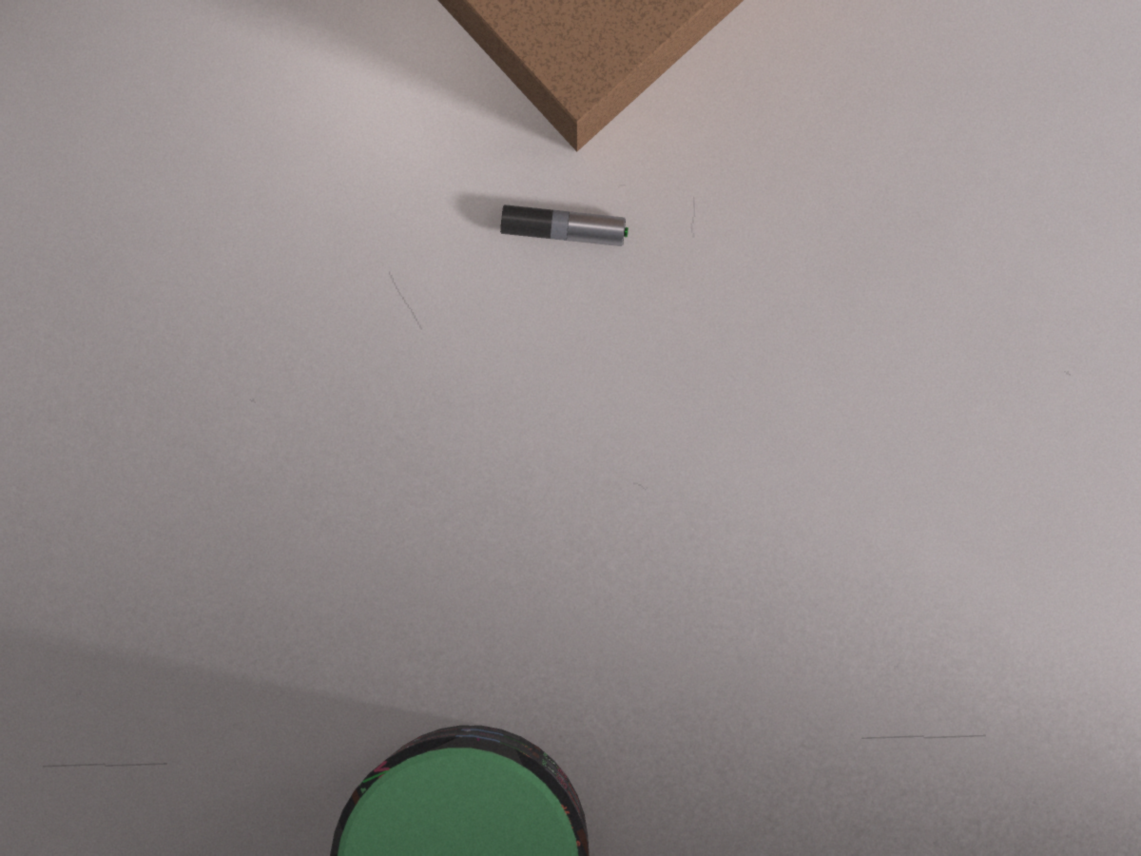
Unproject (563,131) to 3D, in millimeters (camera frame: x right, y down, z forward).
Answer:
(-3, -105, 1304)

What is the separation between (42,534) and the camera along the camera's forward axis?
1.31 m

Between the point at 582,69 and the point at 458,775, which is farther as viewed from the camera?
the point at 582,69

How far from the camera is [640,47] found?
124.5 cm

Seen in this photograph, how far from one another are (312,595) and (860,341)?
216 millimetres

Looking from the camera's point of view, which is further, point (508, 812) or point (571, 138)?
point (571, 138)

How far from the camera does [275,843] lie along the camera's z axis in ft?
4.29

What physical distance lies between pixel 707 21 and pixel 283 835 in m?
0.33

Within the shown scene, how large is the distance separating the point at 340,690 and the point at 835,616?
0.18 meters

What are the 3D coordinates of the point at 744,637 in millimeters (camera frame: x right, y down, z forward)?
(62, 75, 1312)

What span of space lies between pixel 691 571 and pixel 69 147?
0.27 meters

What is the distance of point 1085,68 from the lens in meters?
1.32

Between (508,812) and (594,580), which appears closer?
(508,812)

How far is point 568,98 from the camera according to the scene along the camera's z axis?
1.24m

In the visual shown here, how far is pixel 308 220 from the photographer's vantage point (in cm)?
132.0

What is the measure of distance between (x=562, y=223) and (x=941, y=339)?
0.466 ft

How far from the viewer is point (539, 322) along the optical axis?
1.32 metres

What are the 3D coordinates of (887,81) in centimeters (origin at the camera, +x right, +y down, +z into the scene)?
(11.4, -12.4, 132.2)

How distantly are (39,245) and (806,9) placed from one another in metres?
0.29

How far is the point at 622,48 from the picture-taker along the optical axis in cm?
124.5

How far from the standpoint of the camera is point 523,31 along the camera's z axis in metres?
1.25
